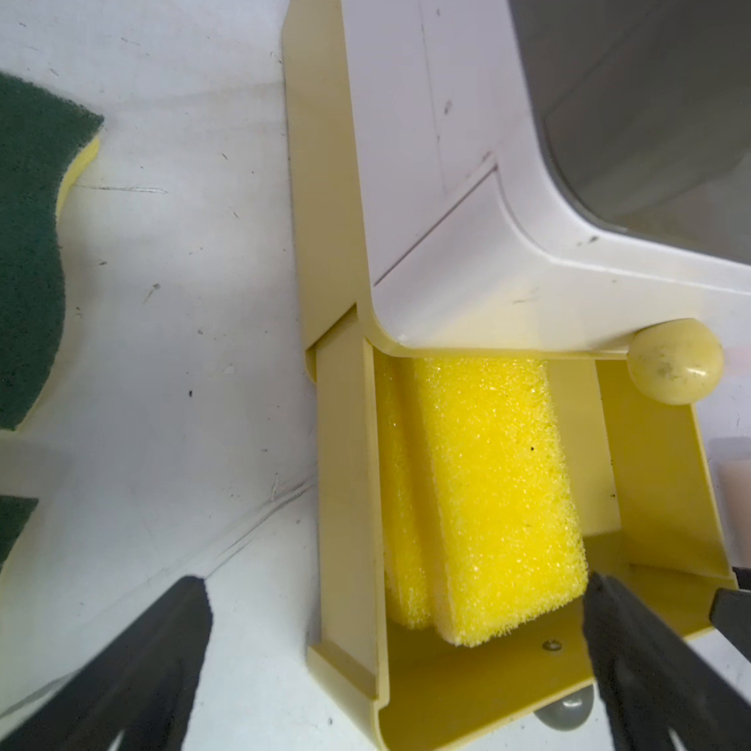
The lateral shift required before the jaws line up with the pulled-out bottom drawer near [342, 481] is 2.2 centimetres to the left.
From the fingertips, the distance to the yellow sponge near [492, 494] comes to 9.1 centimetres.
In camera coordinates, the pulled-out bottom drawer near [342, 481] has a depth of 16.7 centimetres.
